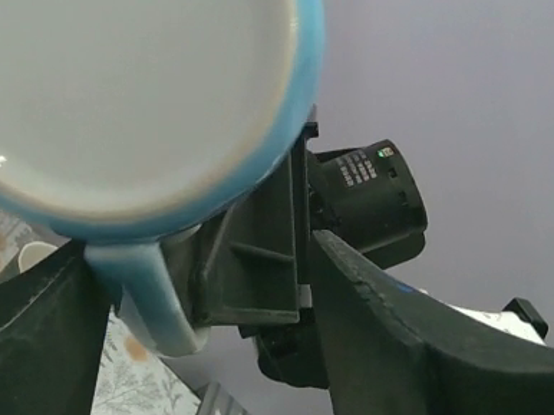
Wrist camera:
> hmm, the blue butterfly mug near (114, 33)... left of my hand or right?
Left
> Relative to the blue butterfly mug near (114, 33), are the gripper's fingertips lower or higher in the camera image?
Lower
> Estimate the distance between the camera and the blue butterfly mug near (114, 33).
9.9 cm
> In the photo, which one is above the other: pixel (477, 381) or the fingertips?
The fingertips
